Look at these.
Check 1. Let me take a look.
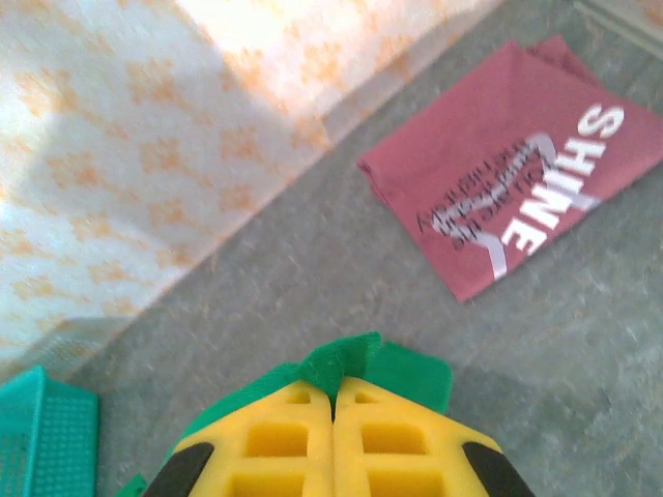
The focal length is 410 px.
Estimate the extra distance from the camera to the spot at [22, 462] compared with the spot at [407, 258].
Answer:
28 centimetres.
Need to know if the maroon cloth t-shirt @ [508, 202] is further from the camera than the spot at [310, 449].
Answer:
Yes.
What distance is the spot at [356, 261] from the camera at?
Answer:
48 centimetres.
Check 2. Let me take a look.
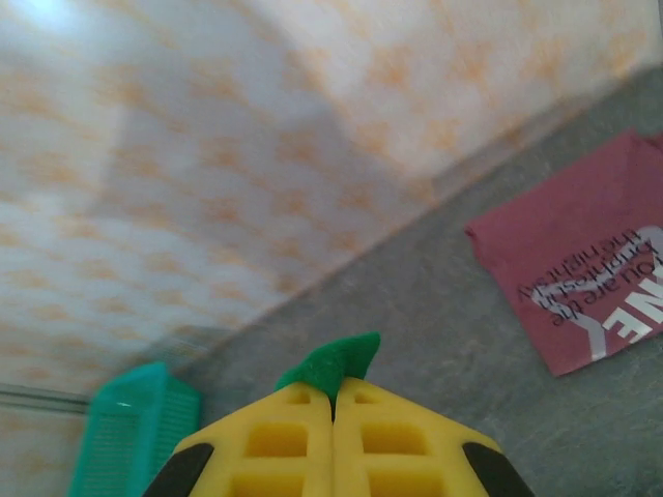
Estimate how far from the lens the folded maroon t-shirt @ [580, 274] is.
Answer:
41 centimetres.
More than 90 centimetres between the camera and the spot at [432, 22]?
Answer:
No.
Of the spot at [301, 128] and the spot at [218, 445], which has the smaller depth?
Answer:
The spot at [218, 445].
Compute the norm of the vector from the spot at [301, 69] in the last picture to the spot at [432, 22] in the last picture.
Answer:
14 centimetres.
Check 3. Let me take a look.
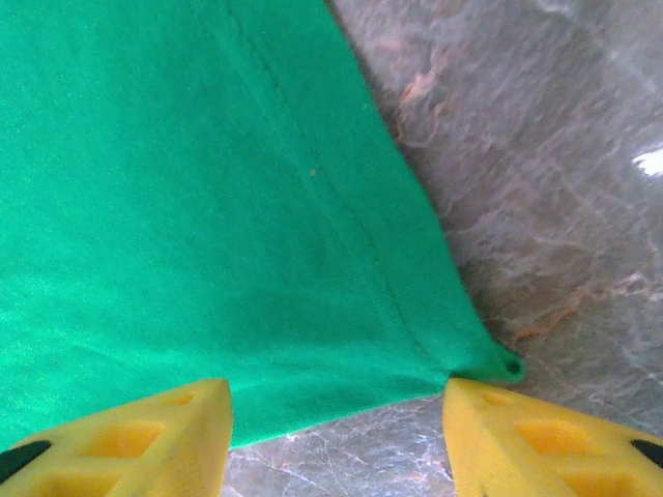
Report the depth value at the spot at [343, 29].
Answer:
6 centimetres.
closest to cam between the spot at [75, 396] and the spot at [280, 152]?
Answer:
The spot at [280, 152].
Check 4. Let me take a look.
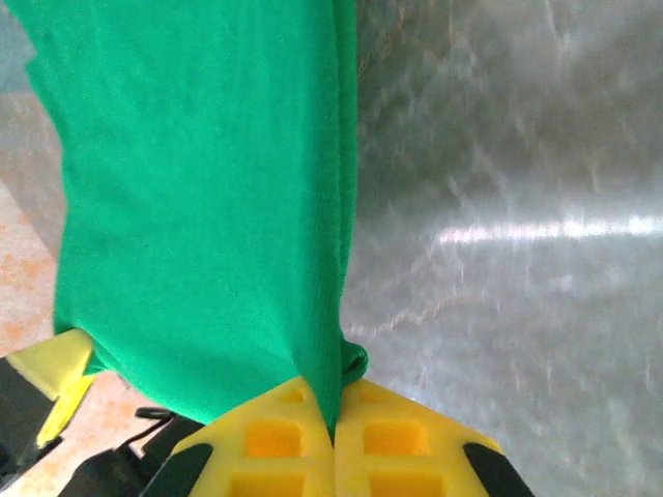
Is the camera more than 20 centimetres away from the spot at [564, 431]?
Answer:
No.
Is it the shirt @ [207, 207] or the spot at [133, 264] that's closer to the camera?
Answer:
The shirt @ [207, 207].
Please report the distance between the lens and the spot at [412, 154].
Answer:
13 centimetres.
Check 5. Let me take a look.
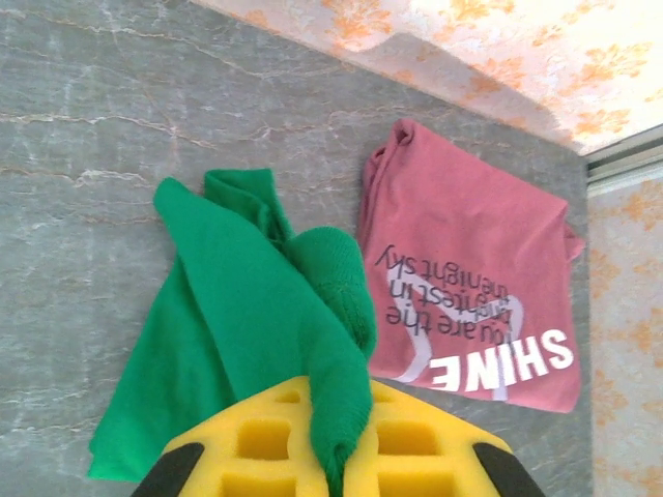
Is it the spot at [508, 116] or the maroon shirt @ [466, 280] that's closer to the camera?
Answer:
The maroon shirt @ [466, 280].
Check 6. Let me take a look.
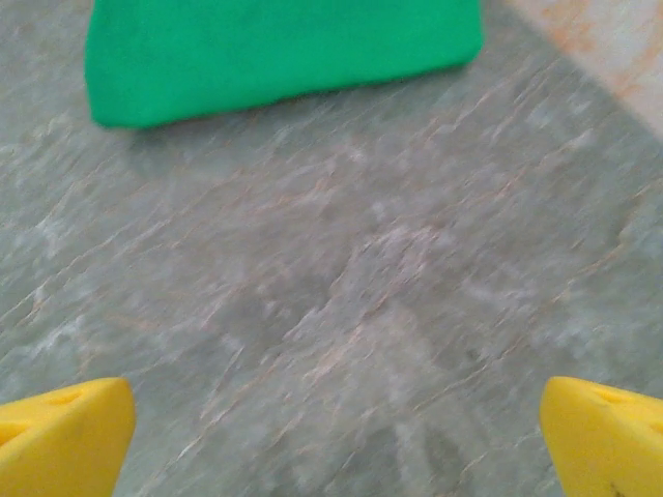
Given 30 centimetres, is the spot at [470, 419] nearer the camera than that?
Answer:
Yes.
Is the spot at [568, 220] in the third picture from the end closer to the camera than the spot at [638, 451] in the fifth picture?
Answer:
Yes.
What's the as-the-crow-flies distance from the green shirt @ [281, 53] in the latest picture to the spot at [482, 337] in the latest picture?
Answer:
20 centimetres.
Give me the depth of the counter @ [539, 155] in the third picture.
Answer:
6 centimetres.
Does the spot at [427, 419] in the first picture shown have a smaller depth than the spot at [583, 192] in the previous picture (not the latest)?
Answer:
Yes.
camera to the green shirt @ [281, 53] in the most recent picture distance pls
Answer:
25 centimetres.
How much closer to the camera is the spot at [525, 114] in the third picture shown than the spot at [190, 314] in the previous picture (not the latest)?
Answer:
19 centimetres.
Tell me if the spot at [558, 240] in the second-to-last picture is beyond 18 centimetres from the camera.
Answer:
Yes.
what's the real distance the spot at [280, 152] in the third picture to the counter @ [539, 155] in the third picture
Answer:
4 centimetres.
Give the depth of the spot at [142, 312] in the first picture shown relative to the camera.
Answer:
68 centimetres.
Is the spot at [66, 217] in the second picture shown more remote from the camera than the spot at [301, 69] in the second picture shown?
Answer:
Yes.
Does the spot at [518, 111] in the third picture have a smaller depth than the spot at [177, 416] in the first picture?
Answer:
Yes.
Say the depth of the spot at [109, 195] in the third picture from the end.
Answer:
23 centimetres.
